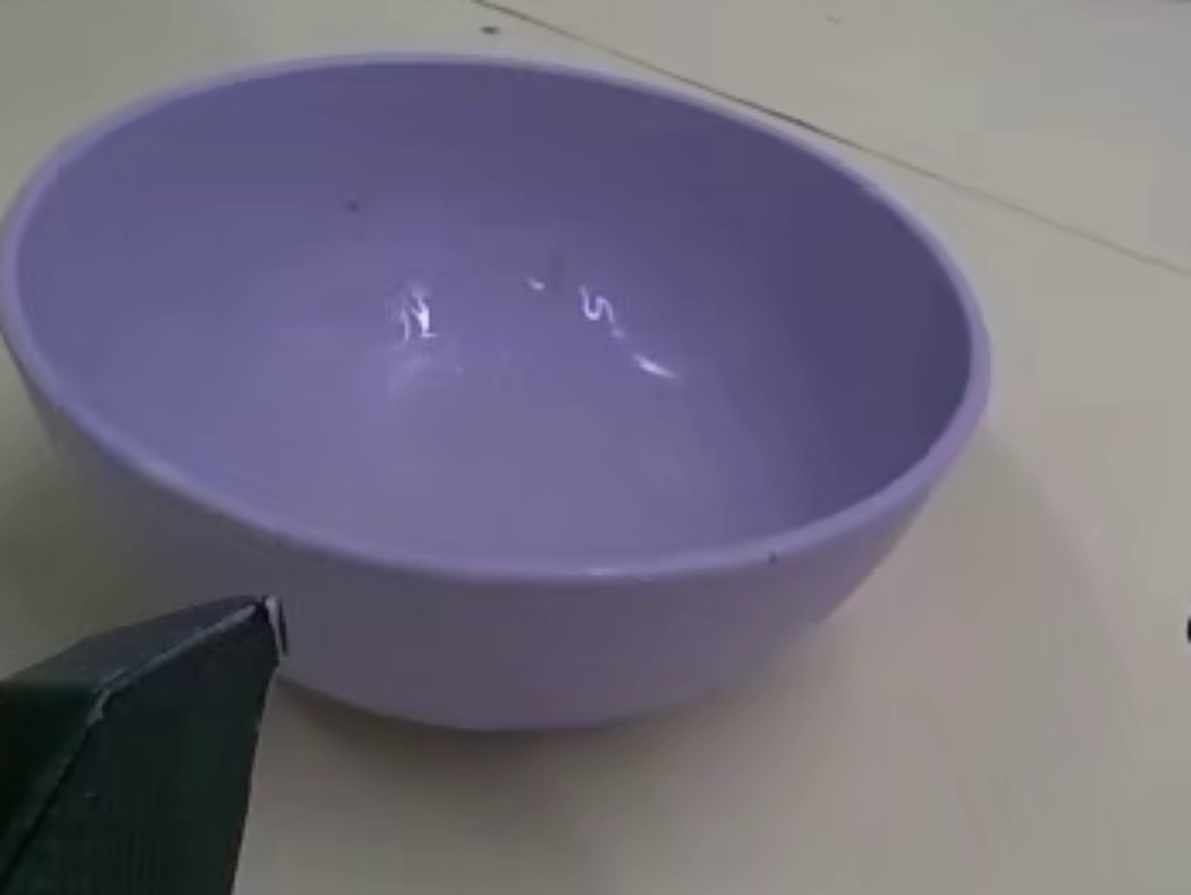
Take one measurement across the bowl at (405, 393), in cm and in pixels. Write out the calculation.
Physical size ≈ 11.4 cm
Edges: (28, 393), (988, 393)
Apparent size = 988 - 28 = 960 px
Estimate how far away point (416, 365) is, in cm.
23.2
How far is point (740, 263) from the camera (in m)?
0.233
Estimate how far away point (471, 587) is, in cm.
13.7
